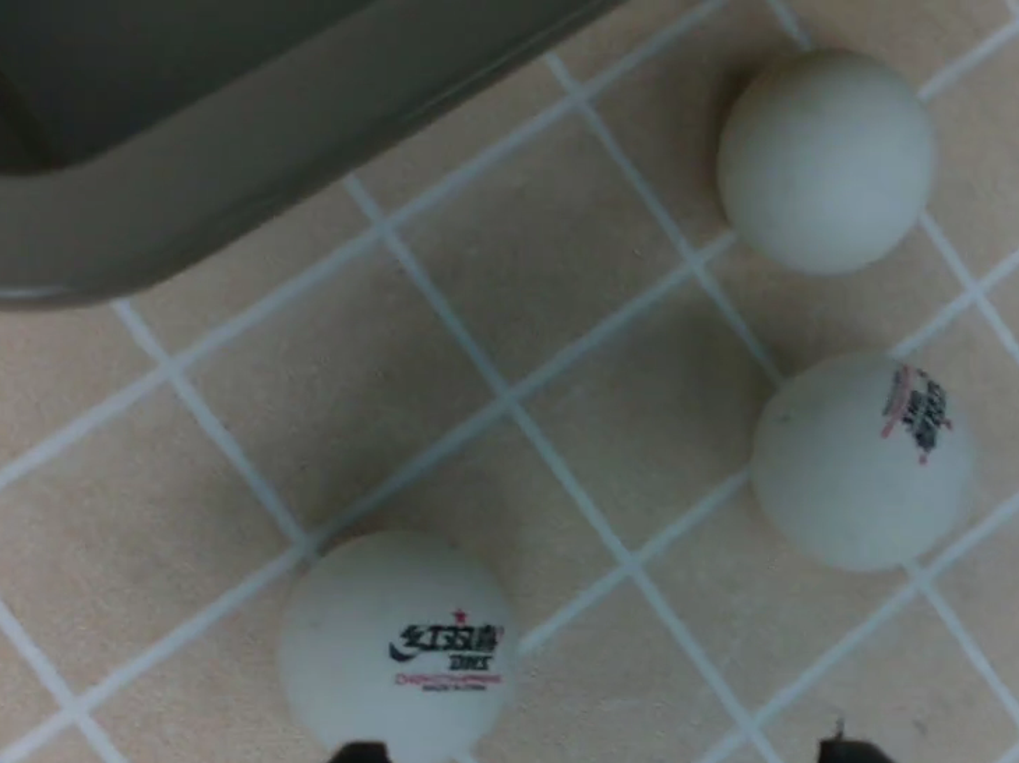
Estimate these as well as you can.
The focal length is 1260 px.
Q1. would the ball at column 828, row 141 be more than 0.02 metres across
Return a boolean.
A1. true

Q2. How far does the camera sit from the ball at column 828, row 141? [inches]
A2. ~8.5 inches

